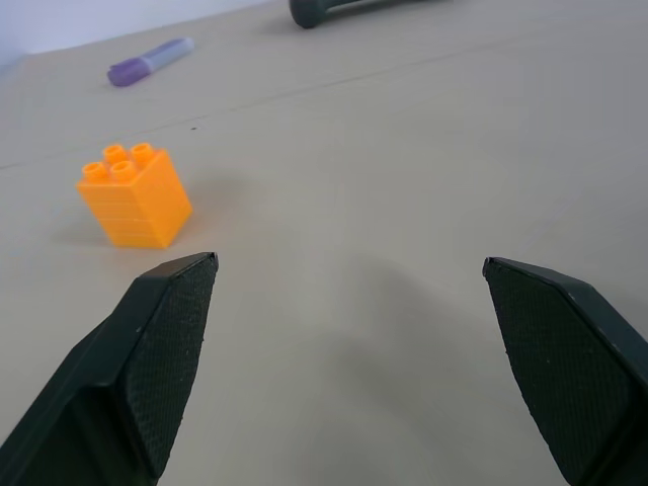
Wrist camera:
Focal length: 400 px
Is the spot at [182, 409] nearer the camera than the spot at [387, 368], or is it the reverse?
The spot at [182, 409]
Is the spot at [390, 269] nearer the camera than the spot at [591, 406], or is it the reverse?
The spot at [591, 406]
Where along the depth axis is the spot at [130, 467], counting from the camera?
63 mm
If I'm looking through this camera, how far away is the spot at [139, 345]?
61 mm
